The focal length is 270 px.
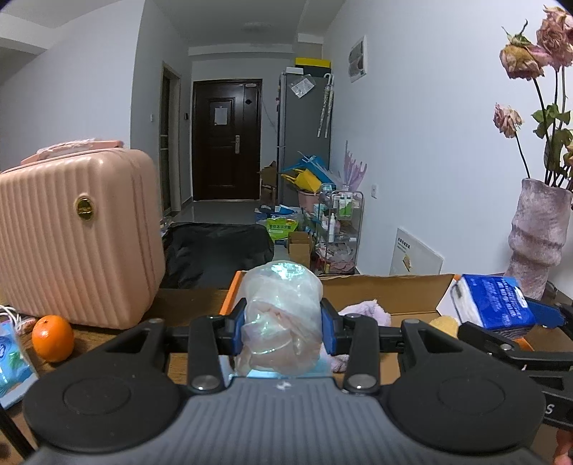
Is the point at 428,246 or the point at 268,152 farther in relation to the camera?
the point at 268,152

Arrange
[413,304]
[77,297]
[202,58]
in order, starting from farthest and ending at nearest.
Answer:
[202,58] > [413,304] > [77,297]

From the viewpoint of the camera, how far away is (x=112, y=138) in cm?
203.3

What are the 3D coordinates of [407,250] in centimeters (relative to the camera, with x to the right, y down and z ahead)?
(62.1, 6.0, 126.1)

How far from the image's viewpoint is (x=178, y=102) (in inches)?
131.07

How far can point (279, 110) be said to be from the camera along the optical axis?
264.8cm

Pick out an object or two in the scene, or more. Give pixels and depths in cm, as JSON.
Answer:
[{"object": "pink suitcase", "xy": [77, 232], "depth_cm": 24.0}, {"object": "fridge", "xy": [302, 136], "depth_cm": 269.3}]

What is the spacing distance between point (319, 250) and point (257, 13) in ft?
9.71

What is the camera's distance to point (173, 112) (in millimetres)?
3337

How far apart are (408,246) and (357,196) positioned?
2.313ft

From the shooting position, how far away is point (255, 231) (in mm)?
1087

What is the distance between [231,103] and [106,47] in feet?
8.36

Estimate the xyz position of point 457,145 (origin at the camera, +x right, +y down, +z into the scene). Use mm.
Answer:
(678, -370, 848)

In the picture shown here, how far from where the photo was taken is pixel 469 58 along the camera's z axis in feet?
2.12

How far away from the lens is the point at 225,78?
3.83 m

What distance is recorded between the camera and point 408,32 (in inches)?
39.15

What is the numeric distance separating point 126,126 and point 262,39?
2670 millimetres

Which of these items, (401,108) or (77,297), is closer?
(77,297)
